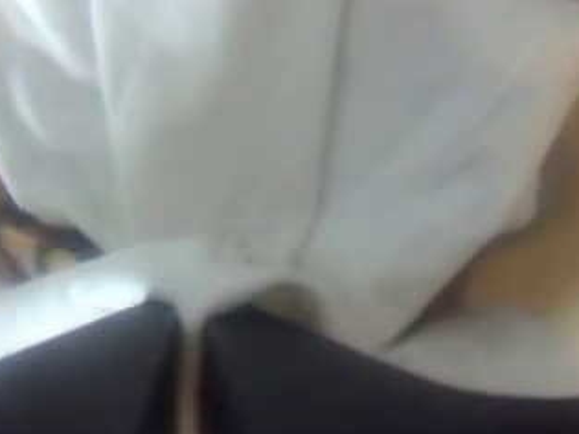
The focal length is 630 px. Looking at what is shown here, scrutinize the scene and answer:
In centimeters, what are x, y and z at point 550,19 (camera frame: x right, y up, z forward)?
(6.3, 4.4, 13.5)

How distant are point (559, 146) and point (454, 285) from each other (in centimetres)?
4.9

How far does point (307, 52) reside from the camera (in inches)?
5.65

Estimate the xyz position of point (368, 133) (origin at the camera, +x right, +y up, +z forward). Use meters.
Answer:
(0.019, 0.019, 0.147)

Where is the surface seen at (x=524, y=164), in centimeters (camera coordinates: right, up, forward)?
(5.6, 1.1, 14.2)

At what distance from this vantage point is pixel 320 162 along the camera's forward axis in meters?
0.148

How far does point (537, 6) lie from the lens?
0.444ft

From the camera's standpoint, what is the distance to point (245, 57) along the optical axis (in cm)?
14.2

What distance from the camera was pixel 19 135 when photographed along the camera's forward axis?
16.9 centimetres

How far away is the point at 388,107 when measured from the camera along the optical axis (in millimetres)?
146

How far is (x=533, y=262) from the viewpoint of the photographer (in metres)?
0.171

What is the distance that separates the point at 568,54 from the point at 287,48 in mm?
68

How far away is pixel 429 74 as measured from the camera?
143 millimetres

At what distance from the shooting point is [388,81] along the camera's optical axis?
0.146 meters

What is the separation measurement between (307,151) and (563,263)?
0.271 feet
